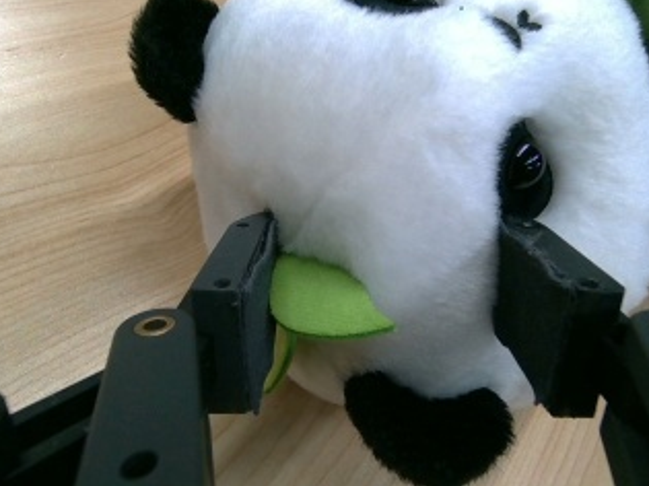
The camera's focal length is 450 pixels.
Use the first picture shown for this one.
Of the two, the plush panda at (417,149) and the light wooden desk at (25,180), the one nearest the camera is the plush panda.
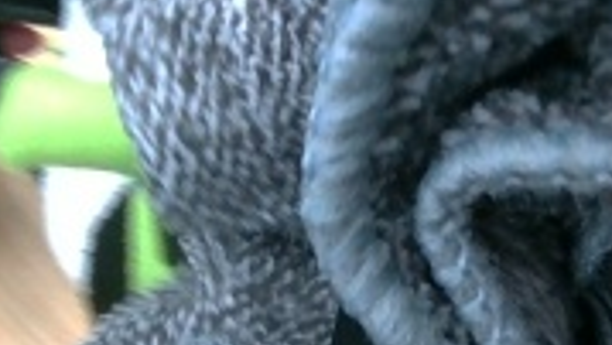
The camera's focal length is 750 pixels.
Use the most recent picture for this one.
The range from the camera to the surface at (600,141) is 0.067 meters.
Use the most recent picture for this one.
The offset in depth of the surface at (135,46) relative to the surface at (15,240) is -0.227 meters.
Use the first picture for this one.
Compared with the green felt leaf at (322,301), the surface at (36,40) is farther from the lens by 0.094 meters.
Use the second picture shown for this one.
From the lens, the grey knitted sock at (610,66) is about 0.068 meters away.
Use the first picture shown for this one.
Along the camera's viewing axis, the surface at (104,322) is 0.131 meters out.
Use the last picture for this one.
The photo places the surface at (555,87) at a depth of 0.072 meters.
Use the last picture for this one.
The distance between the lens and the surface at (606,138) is 0.067 meters.
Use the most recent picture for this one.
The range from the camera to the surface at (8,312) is 0.314 meters.
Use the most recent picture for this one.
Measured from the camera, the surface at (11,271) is 0.327 meters away.
